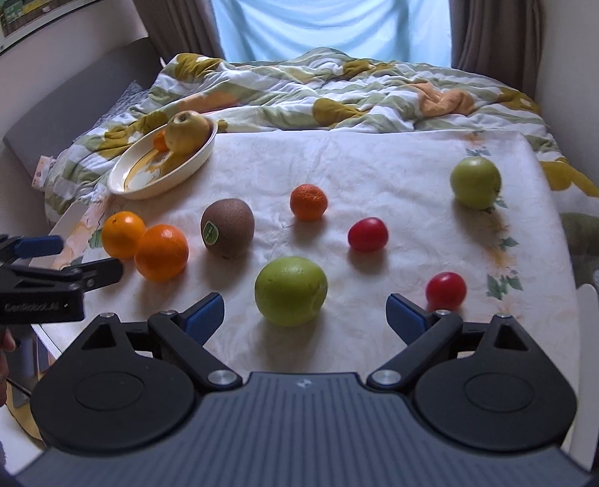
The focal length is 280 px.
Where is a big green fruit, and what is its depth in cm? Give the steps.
Position in the image: (292, 286)
Endpoints: (254, 291), (327, 291)
Apparent span = 327 − 254 = 73 px
True span ≈ 5.0 cm
Distance = focal length × true span ÷ apparent span = 280 × 5.0 ÷ 73 = 19.2 cm
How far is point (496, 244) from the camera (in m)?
0.21
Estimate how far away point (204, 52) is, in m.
1.31
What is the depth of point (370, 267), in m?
0.23
